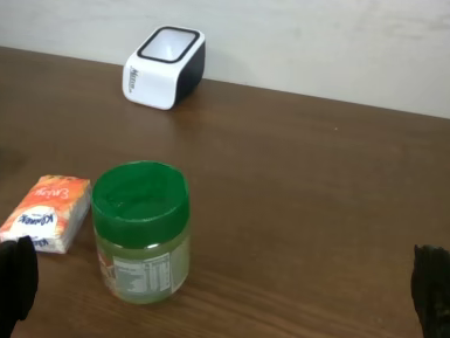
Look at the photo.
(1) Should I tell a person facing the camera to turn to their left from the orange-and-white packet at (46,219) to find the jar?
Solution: yes
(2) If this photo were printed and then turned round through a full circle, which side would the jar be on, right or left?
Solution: left
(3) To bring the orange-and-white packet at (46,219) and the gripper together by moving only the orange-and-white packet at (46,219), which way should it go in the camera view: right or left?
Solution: right
